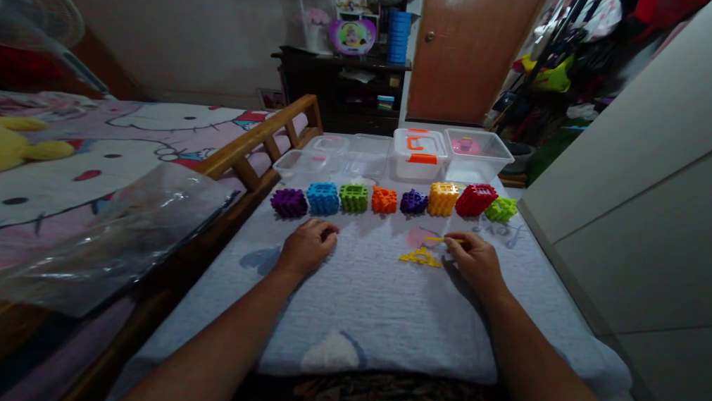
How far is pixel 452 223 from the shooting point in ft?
1.520

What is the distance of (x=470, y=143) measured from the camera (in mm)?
1266

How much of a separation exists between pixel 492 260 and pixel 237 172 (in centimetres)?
62.3

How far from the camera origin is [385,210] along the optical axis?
0.482 meters

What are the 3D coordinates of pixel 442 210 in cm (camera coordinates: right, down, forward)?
(19.4, 2.9, 46.6)

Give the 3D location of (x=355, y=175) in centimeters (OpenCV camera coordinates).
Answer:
(0.2, -9.4, 62.1)

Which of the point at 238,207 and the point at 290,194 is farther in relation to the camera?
the point at 238,207

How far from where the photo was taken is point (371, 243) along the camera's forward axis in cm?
43.9

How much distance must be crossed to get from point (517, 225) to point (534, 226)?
0.790 metres

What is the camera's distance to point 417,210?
488 millimetres

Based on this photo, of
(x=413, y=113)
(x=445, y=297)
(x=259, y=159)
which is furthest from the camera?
(x=413, y=113)

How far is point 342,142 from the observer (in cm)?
62.9

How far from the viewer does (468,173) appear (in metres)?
0.557

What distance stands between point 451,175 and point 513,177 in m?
1.000

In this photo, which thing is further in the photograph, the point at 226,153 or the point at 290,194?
the point at 226,153

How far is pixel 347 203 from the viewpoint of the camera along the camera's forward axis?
1.581ft

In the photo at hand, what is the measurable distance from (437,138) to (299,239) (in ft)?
1.631

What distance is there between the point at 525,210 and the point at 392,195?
1.079m

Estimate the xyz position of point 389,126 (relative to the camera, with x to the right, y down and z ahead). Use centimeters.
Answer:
(29.3, -85.8, 181.1)

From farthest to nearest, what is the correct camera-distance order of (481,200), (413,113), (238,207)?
(413,113), (238,207), (481,200)

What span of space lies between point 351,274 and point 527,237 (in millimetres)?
377

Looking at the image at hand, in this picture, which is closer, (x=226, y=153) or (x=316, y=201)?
(x=316, y=201)

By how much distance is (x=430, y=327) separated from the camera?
0.318 metres
